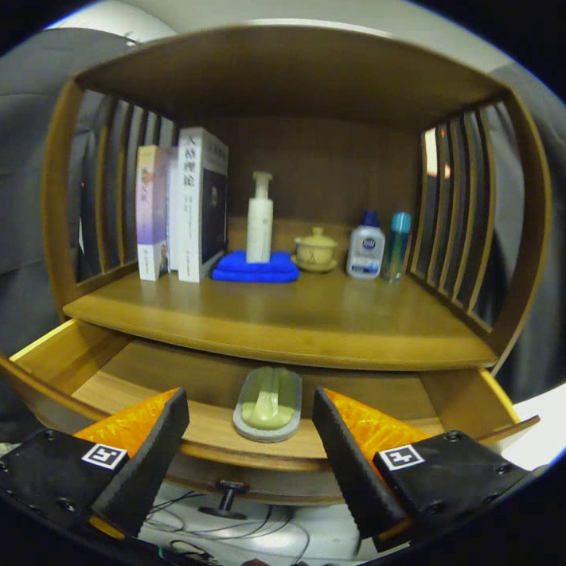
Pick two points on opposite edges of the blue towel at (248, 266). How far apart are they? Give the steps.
Actual size ≈ 12.3 cm
Edges: (217, 266), (296, 267)
Size in pixels = sqrt((296 - 217)^2 + (267 - 266)^2) = 79 px
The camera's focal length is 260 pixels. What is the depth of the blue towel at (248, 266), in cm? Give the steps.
Distance = focal length * actual size / size in pixels = 260 * 12.3 / 79 = 40.5 cm
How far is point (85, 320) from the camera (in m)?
0.27
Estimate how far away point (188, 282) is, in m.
0.39
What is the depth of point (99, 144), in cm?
27.3
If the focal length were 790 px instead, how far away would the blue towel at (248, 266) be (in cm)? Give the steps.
Distance = focal length * actual size / size in pixels = 790 * 12.3 / 79 = 123.0 cm
